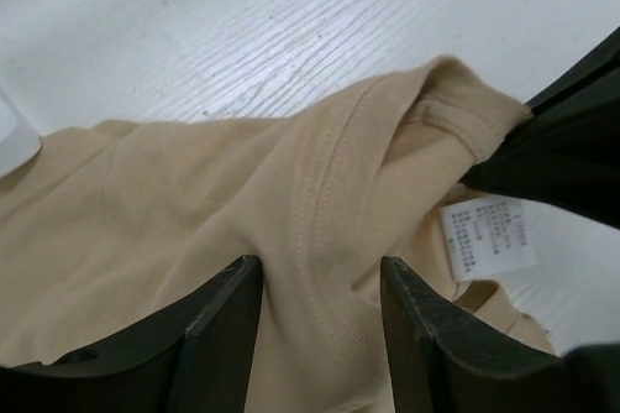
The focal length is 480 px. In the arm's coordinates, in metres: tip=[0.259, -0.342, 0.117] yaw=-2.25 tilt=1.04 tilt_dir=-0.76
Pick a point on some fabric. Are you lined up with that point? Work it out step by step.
Fabric: pixel (126, 214)
Where the gripper would land if lowered straight down: (316, 265)
Gap right in the image ≈ -0.080 m
Gap up in the image ≈ 0.026 m
Image right, in the arm's axes = (cos(yaw), sin(yaw)) = (cos(-2.25), sin(-2.25)) = (-0.628, -0.778)
Image up, in the arm's axes = (-sin(yaw), cos(yaw)) = (0.778, -0.628)
Move = gap right * image right + gap up * image up = -0.080 * (-0.628, -0.778) + 0.026 * (0.778, -0.628) = (0.070, 0.046) m
New position = tip + move = (0.259, -0.342) + (0.070, 0.046) = (0.329, -0.296) m
Length of the move = sqrt(0.070^2 + 0.046^2) = 0.084 m
Lined up (within 0.02 m)? 0.084 >= 0.02, so no
